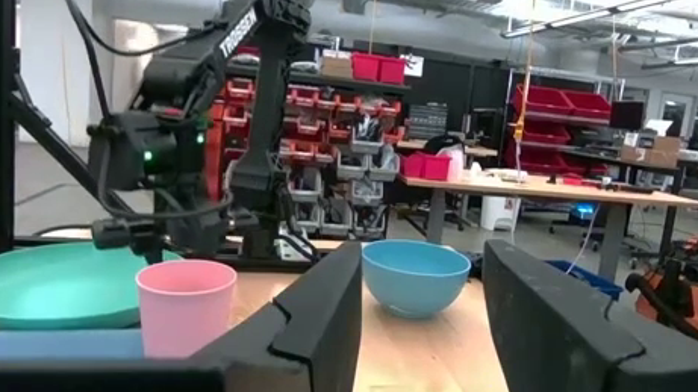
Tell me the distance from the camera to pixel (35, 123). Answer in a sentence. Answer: That's 2.2 feet.
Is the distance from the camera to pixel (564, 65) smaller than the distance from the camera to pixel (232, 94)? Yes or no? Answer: no
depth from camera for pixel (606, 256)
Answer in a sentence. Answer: I'd say 9.8 feet.
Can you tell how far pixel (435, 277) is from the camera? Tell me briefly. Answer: Close to 2.0 feet.
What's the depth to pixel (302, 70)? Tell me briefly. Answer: Around 7.4 feet.
